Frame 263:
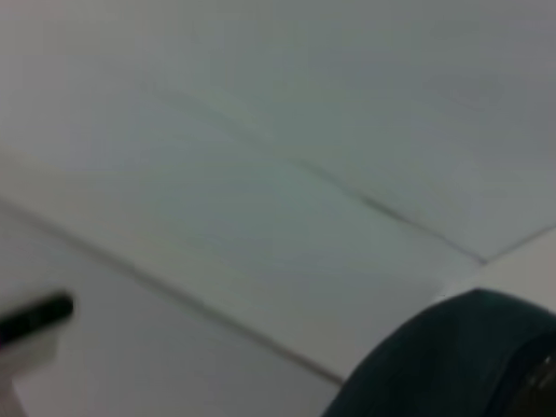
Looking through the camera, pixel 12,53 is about 75 cm away.
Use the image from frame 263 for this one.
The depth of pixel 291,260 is 95 cm.
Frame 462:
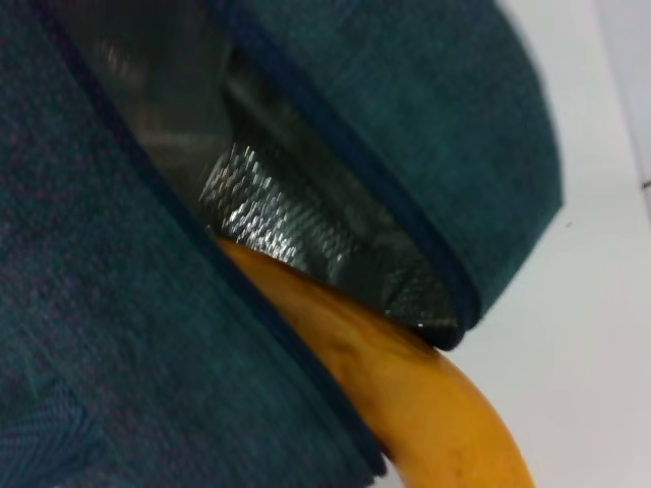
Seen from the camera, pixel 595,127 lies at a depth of 42 cm.
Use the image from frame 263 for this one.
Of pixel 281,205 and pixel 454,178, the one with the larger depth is pixel 281,205.
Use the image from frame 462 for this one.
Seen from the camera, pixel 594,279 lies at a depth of 39 cm.
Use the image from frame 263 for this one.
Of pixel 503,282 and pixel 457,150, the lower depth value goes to pixel 457,150.
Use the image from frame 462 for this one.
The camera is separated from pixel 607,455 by 36 cm.
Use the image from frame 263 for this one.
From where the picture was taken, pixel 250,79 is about 59 cm away.
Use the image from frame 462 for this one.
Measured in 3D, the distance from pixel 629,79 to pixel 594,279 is 13 cm.
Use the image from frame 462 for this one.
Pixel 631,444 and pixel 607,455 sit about 2 cm from each other.
